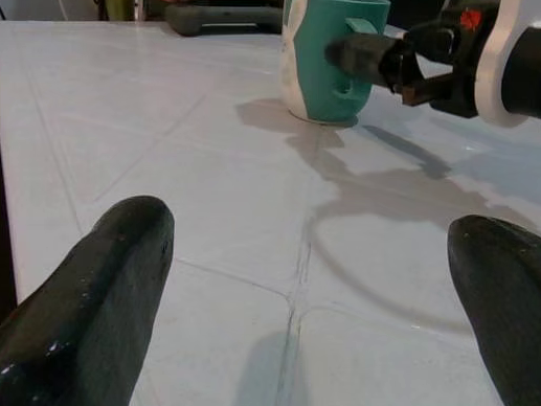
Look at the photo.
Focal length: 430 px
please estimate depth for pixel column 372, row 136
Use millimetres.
roughly 346 millimetres
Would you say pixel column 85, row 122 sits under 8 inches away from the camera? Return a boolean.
false
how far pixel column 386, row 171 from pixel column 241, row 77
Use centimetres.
roughly 22.4 centimetres
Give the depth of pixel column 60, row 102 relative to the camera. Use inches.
roughly 13.7 inches
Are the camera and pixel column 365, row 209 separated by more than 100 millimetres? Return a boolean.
true
